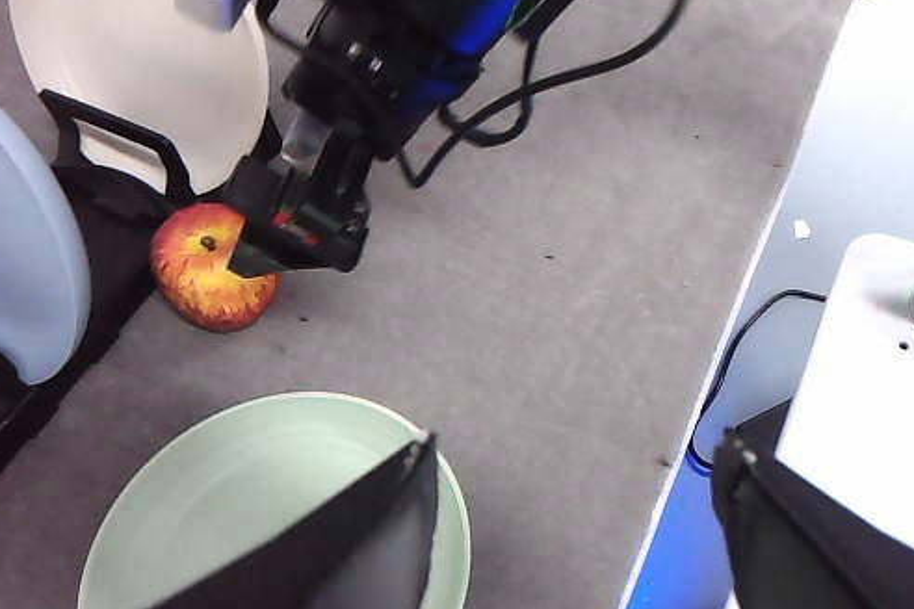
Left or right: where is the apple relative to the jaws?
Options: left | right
left

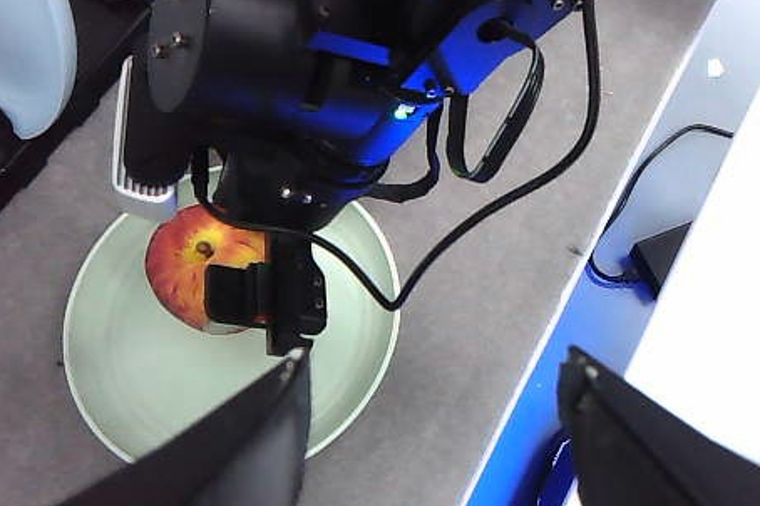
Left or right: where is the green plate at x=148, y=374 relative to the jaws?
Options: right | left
left

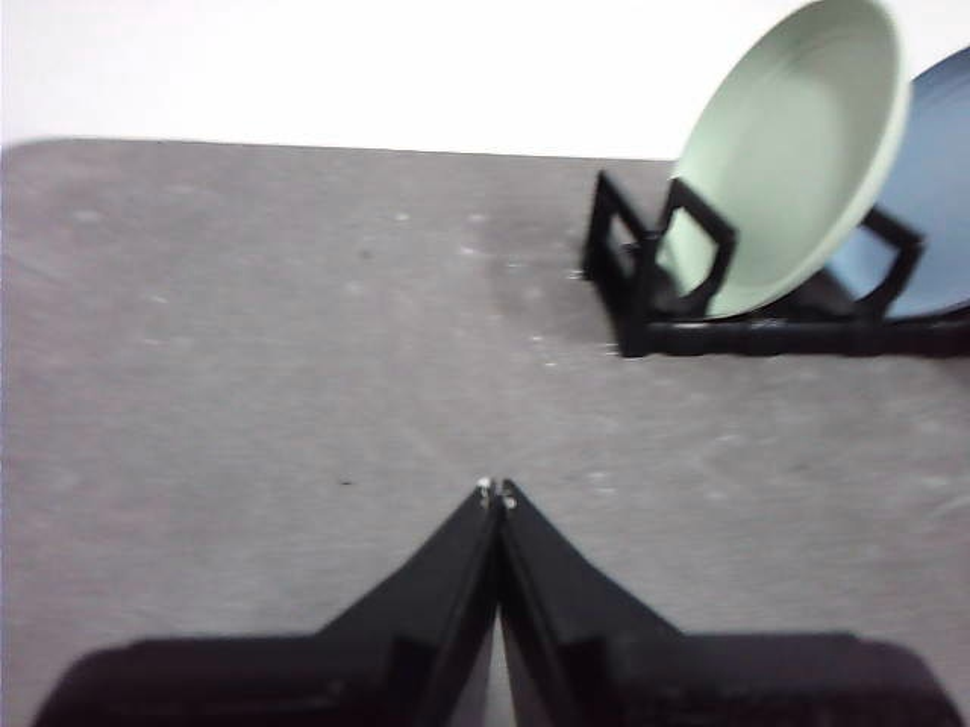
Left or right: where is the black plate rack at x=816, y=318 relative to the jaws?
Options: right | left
right

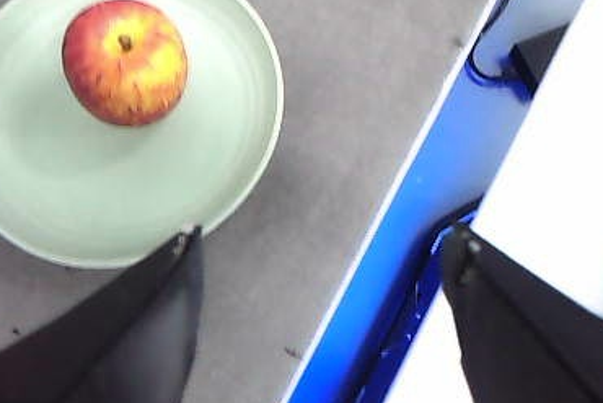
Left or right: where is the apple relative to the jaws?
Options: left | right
left

